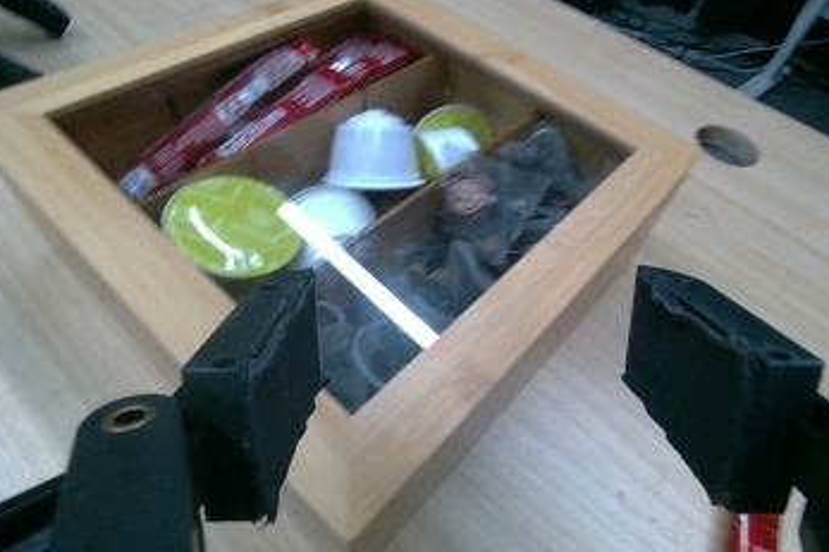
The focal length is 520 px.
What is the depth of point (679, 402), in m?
0.083
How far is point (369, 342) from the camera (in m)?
0.193
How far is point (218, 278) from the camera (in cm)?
19.3
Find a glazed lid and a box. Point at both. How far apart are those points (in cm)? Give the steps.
Glazed lid: pixel (223, 225), depth ≈ 20.4 cm
Box: pixel (65, 127), depth ≈ 23.0 cm
Gap in the image plane ≈ 9.4 cm
Depth gap = 23.0 − 20.4 = 2.6 cm
Distance = √(gap in the image plane² + depth gap²) = √(9.4² + 2.6²) = 9.8 cm
